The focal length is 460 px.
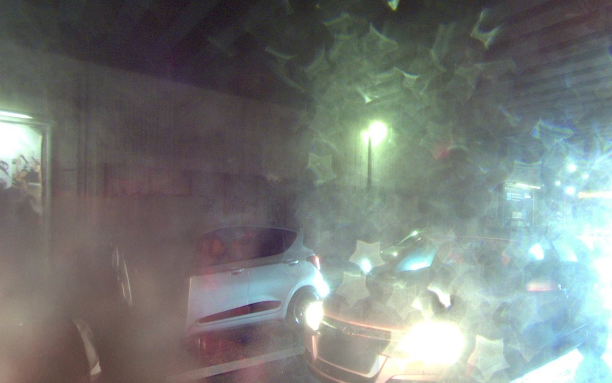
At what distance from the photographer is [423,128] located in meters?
19.4

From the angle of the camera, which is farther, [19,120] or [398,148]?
[398,148]

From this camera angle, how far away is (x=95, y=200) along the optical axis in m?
10.5

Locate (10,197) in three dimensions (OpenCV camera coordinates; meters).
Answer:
(-5.93, 0.12, 9.36)

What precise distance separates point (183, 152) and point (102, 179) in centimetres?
213

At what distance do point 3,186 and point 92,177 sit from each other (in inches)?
68.3

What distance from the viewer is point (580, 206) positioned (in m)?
20.1

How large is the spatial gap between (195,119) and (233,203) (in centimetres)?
242

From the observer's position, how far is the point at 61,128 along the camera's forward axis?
10.1 metres

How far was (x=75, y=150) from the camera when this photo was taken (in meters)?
10.3

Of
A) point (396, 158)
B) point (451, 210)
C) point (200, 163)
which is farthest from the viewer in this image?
point (451, 210)

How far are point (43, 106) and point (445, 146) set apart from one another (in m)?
15.5

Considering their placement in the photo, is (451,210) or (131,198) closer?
(131,198)

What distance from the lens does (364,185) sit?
54.0 ft

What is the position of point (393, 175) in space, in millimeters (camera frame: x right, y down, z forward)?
(3365, -587, 17599)

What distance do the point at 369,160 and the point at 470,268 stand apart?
11658mm

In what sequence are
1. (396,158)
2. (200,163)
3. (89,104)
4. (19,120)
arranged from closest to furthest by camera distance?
(19,120)
(89,104)
(200,163)
(396,158)

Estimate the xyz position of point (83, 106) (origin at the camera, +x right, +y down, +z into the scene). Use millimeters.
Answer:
(-4968, -1803, 10467)

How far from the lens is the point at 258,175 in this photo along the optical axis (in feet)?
44.1

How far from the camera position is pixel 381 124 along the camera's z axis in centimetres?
1895

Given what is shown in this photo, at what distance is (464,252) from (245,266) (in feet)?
8.58

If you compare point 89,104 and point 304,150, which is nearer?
point 89,104

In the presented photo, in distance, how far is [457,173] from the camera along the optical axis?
67.8ft
